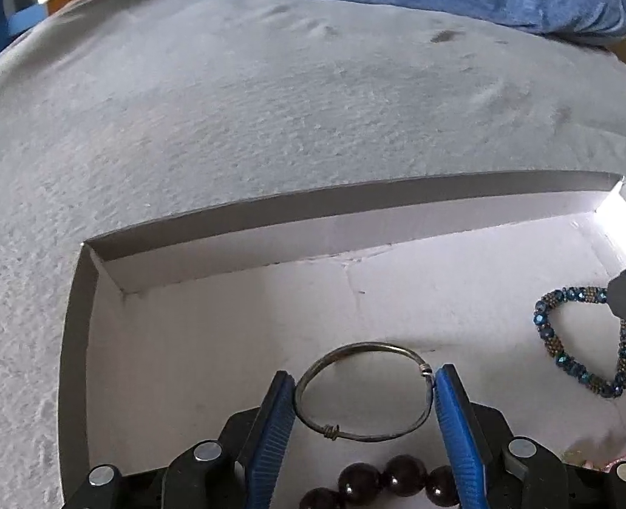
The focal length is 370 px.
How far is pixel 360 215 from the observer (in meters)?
0.15

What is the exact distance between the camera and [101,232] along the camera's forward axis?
0.574ft

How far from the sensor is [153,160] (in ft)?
0.70

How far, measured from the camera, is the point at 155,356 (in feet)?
0.43

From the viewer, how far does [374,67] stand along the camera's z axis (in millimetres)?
315

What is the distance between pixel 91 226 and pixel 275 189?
104 mm

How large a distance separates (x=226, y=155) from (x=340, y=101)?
103mm

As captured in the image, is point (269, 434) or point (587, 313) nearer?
point (269, 434)

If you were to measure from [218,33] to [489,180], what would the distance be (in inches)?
14.40

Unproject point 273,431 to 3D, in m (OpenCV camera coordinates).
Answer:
(-0.011, 0.045, 0.089)

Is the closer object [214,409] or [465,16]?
[214,409]

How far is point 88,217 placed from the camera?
0.595 ft

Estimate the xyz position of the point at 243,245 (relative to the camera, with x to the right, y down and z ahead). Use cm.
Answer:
(-2.8, -0.4, 14.8)

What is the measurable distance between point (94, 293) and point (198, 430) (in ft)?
0.20

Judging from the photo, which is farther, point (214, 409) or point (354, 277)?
point (354, 277)

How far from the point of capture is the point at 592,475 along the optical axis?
5.6 cm

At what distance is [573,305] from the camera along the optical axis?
0.495ft

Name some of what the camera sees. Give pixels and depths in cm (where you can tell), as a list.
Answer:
- thin silver bangle (342, 356)
- shallow white box (197, 280): 15.3 cm
- grey bed (245, 116): 24.7 cm
